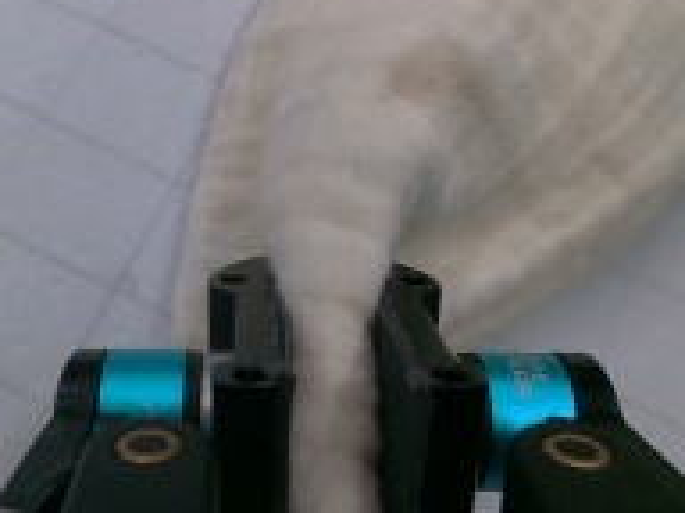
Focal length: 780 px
quick check: the spot at pixel 187,130 or the cloth at 558,94 closer to cam?
the cloth at 558,94
What's the distance between the cloth at 558,94 and the spot at pixel 83,511? Round it.
around 7 centimetres
Looking at this photo, what's the depth of the spot at pixel 412,219? Round it.
around 9 centimetres
Which is at less depth: the spot at pixel 180,19 or the spot at pixel 83,511?
the spot at pixel 83,511
How far back from the lens is the spot at pixel 372,322? Round it.
around 8 centimetres
Using depth, how far is the spot at pixel 187,130 from the spot at pixel 372,322? Round it.
around 6 centimetres
Guess how far the spot at pixel 540,322 is from the lens. Round it.
around 12 centimetres
Taking depth into account, what's the distance between the spot at pixel 412,219 and the spot at pixel 180,19? Round it.
around 7 centimetres
